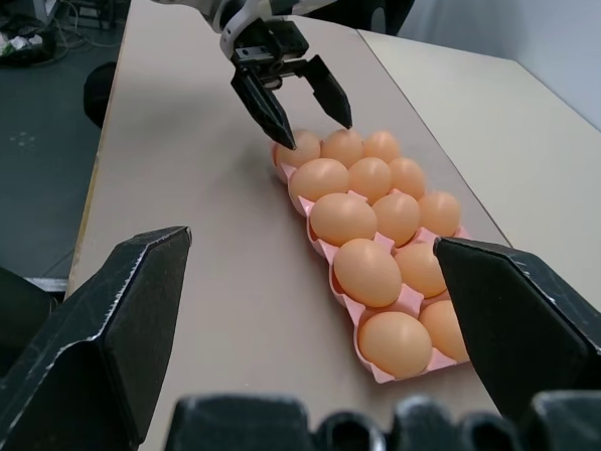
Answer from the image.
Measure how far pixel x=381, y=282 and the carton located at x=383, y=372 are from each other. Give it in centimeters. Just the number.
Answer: 5.5
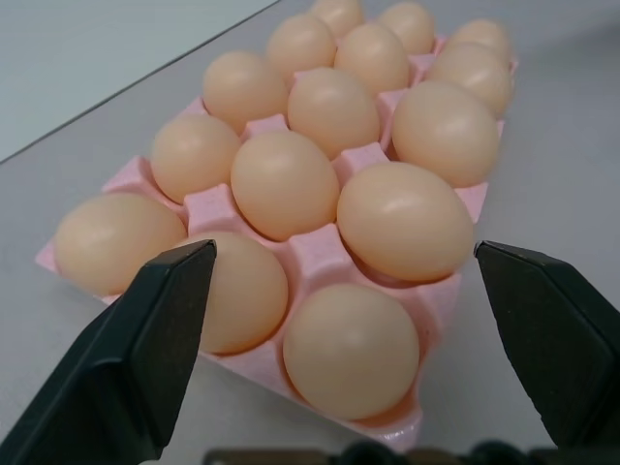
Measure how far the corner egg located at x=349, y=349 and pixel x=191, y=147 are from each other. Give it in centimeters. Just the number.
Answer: 9.2
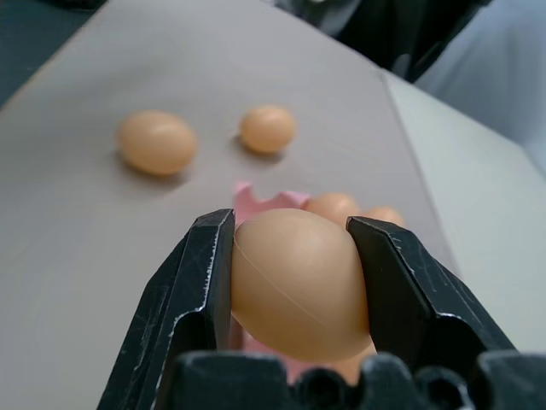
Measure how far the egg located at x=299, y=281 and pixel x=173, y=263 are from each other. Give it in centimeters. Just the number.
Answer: 2.9
